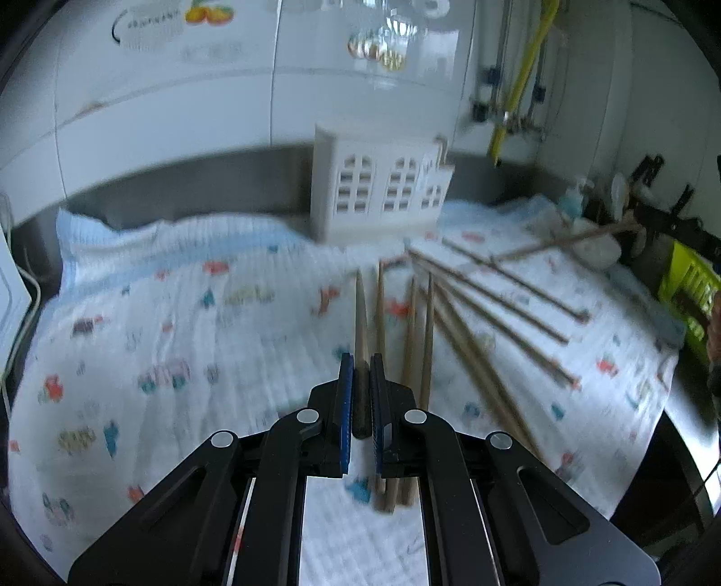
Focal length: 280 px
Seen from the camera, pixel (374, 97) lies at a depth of 344 mm.
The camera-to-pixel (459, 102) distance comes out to 401 mm.
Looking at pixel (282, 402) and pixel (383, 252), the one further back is pixel (383, 252).
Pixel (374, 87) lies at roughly 332 mm from the camera.
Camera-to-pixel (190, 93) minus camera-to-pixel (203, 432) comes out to 77 mm.
